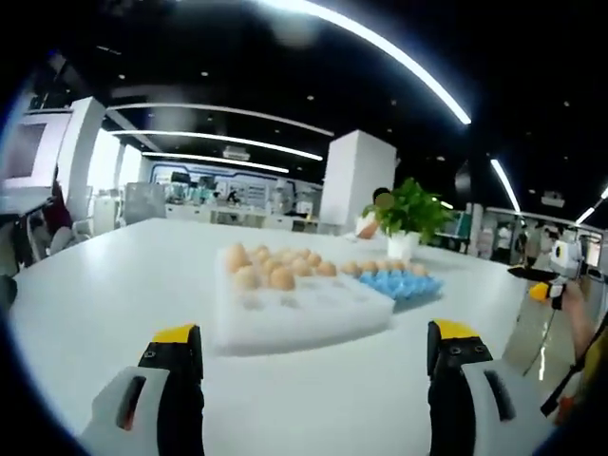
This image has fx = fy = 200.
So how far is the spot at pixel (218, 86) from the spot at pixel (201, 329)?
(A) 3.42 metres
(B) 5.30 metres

(A) 3.42 metres

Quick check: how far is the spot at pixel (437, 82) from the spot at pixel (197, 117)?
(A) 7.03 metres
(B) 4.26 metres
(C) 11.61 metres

(B) 4.26 metres

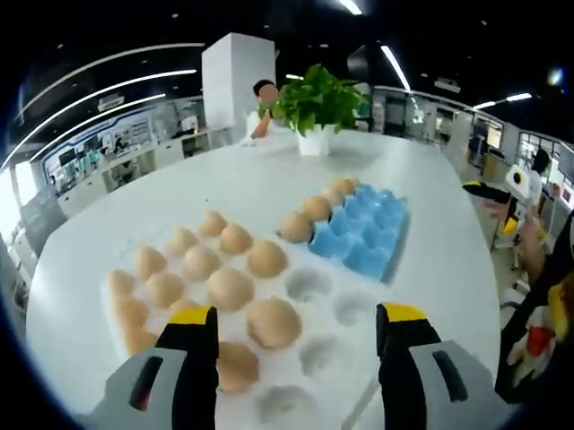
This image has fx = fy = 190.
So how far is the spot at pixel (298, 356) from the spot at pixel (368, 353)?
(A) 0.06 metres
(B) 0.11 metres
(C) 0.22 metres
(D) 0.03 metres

(A) 0.06 metres

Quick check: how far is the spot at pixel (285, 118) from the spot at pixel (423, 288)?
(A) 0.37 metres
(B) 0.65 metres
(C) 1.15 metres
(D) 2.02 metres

(B) 0.65 metres

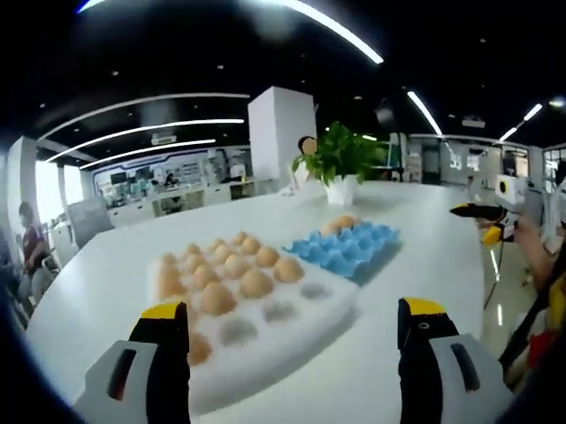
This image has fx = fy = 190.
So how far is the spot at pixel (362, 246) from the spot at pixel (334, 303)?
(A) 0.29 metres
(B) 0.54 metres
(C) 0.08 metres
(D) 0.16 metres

(D) 0.16 metres

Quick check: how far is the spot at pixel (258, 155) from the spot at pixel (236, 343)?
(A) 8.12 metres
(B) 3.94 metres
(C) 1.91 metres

(B) 3.94 metres

